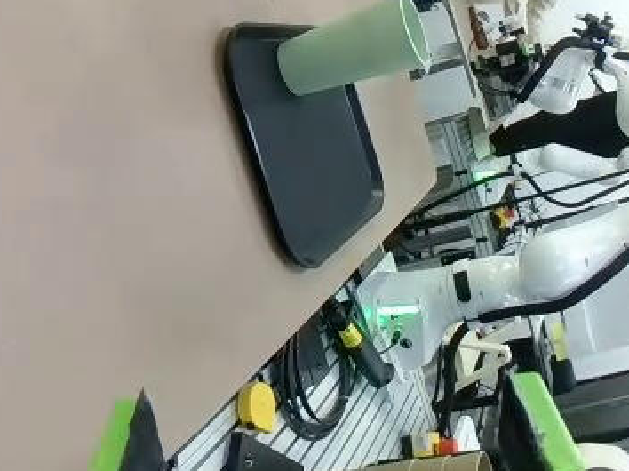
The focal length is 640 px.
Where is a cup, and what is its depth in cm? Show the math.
Location: (375, 41)
Endpoints: (344, 16), (358, 80)
Span in the image = sqrt((358 - 344)^2 + (80 - 16)^2) = 66 px
True span: about 7.1 cm
Distance from the camera = focal length * true span / span in the image = 640 * 7.1 / 66 = 68.8 cm
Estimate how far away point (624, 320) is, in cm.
339.4
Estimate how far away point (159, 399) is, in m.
0.42
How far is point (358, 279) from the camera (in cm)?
110.7
